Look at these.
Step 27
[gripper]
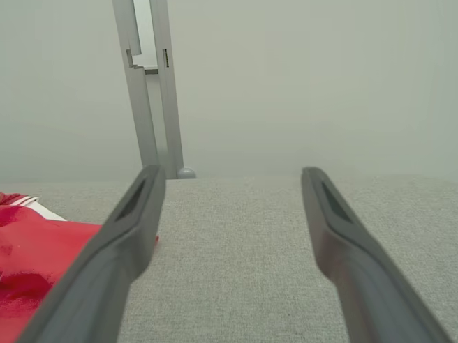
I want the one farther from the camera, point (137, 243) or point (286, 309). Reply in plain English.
I think point (286, 309).
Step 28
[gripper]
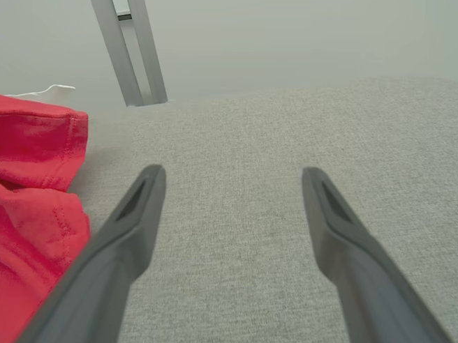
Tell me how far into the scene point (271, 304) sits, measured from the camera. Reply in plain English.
Around 199 millimetres.
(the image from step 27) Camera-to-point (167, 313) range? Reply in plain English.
About 268 millimetres.
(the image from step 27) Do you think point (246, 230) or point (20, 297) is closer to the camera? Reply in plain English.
Point (20, 297) is closer to the camera.
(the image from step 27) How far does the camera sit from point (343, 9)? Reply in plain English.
It's 630 millimetres away.
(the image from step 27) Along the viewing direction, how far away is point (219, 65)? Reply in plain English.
Close to 671 millimetres.
